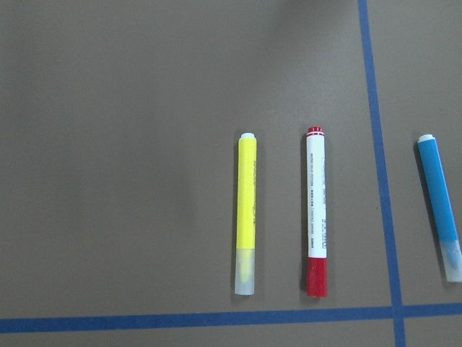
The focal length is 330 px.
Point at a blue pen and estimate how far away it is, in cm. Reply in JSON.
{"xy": [440, 205], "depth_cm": 30.4}
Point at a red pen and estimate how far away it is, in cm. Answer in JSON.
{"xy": [317, 211], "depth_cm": 28.3}
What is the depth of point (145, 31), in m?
0.31
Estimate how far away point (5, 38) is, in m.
0.29
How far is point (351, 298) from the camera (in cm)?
28.8
